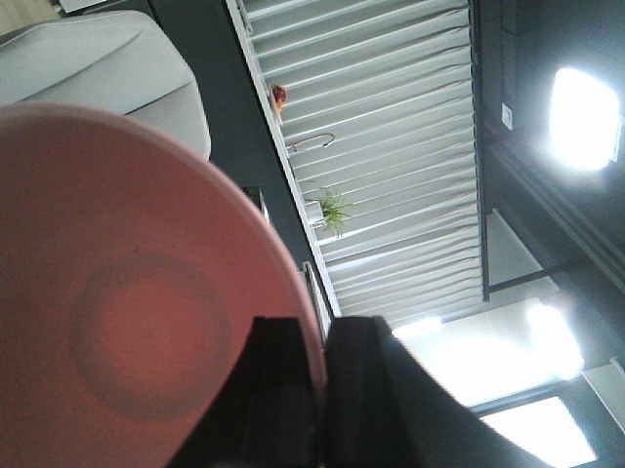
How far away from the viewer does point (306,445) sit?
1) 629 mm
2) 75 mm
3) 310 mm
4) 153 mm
2
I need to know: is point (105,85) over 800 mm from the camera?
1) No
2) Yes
2
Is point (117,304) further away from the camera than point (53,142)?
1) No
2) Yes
2
